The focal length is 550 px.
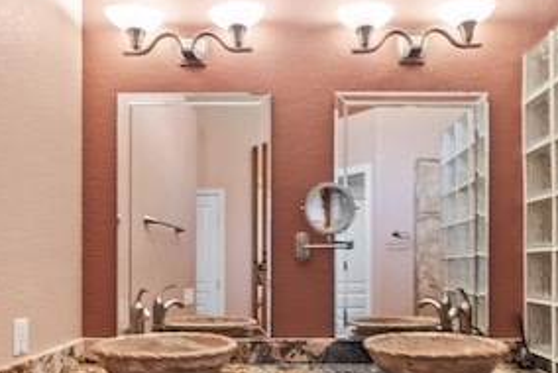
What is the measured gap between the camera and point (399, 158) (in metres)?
2.33

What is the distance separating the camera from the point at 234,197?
2.38 metres

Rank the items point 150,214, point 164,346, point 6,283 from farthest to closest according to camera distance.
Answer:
1. point 150,214
2. point 164,346
3. point 6,283

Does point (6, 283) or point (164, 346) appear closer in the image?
point (6, 283)

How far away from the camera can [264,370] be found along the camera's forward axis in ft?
6.95

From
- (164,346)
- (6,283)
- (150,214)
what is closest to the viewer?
(6,283)

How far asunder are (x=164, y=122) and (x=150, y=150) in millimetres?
131

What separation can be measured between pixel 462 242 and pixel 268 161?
89cm

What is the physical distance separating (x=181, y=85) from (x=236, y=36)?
31 cm

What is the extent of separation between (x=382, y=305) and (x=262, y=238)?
1.92ft

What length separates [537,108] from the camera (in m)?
2.24

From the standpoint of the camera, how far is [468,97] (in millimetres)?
2344

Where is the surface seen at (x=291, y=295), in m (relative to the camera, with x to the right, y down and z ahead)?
(0.06, 0.48, 2.32)

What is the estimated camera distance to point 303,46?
245 cm

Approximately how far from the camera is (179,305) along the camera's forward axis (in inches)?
90.8

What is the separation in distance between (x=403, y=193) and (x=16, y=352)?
5.12ft

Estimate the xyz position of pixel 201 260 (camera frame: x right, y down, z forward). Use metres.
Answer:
(-0.33, 0.33, 2.35)

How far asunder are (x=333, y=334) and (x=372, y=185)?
654mm

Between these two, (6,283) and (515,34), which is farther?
(515,34)

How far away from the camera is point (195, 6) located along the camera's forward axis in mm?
2491

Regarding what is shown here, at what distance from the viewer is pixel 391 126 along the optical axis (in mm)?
2355

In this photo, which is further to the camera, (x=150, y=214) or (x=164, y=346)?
(x=150, y=214)

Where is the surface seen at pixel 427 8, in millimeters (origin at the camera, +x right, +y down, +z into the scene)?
(628, -726, 2422)
